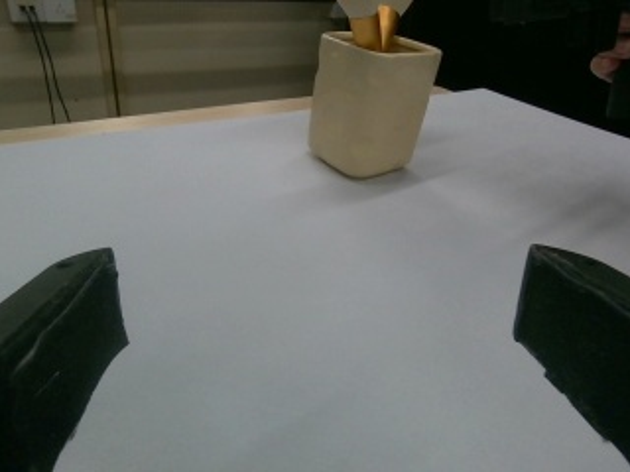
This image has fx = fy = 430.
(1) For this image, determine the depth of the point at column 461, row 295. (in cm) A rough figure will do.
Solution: 27
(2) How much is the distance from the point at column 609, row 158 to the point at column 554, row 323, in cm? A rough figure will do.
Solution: 52
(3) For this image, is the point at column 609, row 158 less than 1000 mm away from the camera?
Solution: Yes.
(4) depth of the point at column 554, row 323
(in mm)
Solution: 90
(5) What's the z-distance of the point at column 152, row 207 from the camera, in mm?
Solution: 306
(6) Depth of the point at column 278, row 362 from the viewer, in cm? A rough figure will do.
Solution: 21
